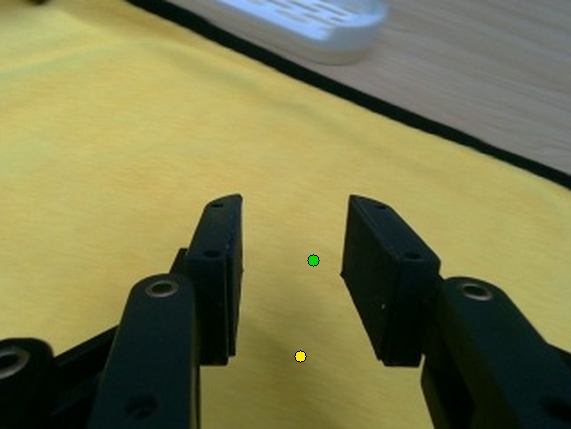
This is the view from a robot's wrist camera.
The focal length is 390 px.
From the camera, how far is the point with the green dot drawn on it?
155mm.

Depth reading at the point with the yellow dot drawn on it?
132mm.

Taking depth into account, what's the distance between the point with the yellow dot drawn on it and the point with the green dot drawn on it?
38mm.

